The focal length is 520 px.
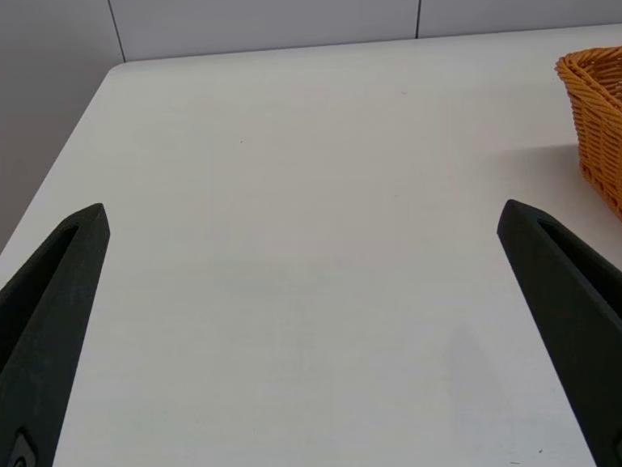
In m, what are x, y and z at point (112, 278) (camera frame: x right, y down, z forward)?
(-0.153, 0.034, 0.388)

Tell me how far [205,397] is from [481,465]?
0.16 m

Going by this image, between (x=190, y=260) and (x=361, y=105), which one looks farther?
(x=361, y=105)

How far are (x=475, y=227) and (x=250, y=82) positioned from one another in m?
0.34

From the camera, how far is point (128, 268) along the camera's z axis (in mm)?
396

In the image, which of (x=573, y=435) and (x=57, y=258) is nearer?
(x=57, y=258)

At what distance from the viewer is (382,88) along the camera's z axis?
61.0 cm

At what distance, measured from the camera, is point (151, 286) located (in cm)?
38.0

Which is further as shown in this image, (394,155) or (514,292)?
(394,155)

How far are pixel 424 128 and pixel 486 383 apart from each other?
0.30 meters

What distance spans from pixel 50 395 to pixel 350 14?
27.34 inches

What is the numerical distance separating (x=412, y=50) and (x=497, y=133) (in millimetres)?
214

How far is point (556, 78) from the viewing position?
0.62 meters

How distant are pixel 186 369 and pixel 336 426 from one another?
3.95 inches

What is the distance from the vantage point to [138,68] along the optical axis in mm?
681

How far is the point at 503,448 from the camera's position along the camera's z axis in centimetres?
28.5

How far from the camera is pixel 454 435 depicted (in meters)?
0.29

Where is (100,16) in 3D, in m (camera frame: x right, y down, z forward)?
(-0.266, -0.273, 0.640)

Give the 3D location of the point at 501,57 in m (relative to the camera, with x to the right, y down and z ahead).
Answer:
(0.234, -0.218, 0.664)

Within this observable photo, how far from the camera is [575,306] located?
0.10 meters

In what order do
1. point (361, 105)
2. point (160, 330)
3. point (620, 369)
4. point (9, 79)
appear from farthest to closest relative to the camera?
point (9, 79)
point (361, 105)
point (160, 330)
point (620, 369)

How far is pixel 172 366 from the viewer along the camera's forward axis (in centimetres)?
32.7

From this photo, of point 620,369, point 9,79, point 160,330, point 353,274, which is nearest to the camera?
point 620,369
